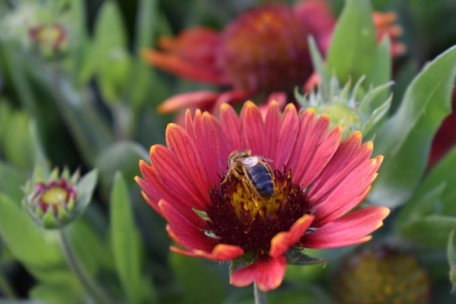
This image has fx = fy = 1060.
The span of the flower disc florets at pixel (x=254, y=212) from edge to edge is 2.5 cm.
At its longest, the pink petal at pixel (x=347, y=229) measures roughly 2.1 cm.
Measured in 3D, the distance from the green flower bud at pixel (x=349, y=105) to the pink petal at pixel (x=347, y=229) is 5.1 cm.
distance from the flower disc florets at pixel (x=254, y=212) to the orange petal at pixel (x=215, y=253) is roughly 4.2 cm
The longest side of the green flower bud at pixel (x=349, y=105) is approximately 2.5 cm.
